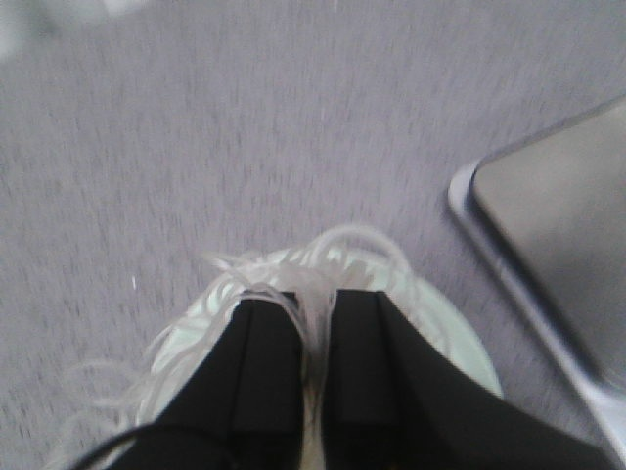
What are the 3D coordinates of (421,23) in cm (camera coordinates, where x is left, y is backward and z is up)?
(-9.4, -42.4, 16.6)

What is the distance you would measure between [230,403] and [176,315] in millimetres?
238

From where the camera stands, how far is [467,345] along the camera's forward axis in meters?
0.26

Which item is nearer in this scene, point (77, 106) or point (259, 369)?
point (259, 369)

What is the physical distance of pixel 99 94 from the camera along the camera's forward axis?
41.2cm

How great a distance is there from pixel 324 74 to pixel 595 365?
28.4 centimetres

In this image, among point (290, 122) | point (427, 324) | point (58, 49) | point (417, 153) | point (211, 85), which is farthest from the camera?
point (58, 49)

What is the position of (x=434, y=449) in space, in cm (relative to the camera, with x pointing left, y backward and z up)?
(-1.6, -6.5, -3.2)

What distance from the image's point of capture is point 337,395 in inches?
3.21

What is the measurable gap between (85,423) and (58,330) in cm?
6.2

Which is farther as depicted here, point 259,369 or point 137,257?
point 137,257

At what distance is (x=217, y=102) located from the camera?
1.297ft

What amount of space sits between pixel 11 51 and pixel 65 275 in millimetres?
260

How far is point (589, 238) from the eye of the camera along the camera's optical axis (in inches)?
10.33

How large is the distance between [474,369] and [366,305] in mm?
170

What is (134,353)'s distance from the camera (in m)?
0.29

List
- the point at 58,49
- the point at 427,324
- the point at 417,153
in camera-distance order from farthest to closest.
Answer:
the point at 58,49 > the point at 417,153 > the point at 427,324

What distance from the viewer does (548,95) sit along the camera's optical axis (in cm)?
36.8

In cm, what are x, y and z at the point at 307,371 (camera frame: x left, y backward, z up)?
(0.1, -10.2, -3.4)

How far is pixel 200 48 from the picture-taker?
433 mm

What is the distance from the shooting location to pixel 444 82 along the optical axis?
38.5cm

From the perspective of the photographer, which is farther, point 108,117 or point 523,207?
point 108,117

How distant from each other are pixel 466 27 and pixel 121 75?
0.30 metres
